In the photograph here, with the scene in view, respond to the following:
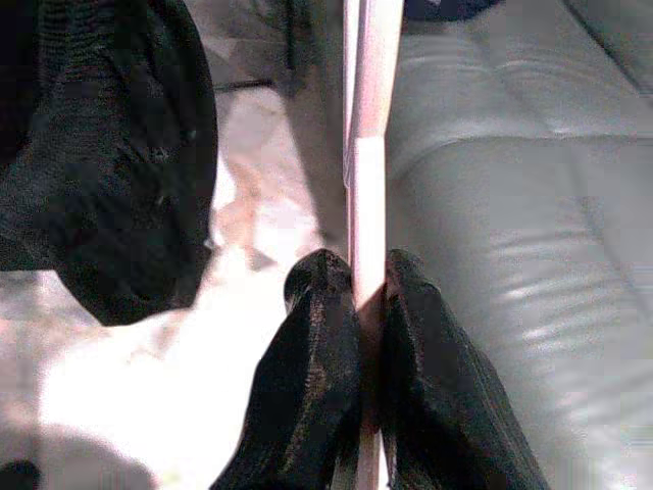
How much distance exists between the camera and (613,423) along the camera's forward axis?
388 millimetres

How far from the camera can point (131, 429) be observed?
670mm

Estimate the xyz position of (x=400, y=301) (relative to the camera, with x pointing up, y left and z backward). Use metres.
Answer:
(-0.011, -0.013, -0.073)

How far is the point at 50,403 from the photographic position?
2.175 feet

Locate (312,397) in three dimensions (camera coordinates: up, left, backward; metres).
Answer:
(-0.021, 0.002, -0.056)

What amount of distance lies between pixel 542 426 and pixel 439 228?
23.9 cm

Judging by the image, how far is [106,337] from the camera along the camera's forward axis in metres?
0.722

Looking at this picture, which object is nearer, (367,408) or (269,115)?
(367,408)

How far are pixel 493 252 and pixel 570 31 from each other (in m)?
0.598

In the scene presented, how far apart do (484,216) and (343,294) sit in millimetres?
454

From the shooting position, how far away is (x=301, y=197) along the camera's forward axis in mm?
909

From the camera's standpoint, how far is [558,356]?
0.418m

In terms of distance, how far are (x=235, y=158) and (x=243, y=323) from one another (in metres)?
0.376

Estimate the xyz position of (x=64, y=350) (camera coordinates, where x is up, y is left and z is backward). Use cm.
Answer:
(-18.6, 45.5, -70.1)

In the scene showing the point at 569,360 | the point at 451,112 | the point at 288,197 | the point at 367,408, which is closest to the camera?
the point at 367,408

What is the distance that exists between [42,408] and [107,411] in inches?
3.92

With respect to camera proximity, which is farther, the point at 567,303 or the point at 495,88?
the point at 495,88

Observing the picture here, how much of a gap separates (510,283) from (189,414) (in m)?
0.560

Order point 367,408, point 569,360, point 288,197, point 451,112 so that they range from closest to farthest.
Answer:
point 367,408 < point 569,360 < point 451,112 < point 288,197

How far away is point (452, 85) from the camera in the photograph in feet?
1.905

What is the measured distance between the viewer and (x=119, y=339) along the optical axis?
2.378ft

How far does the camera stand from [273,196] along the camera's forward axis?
90.1cm

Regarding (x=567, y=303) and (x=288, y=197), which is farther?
(x=288, y=197)
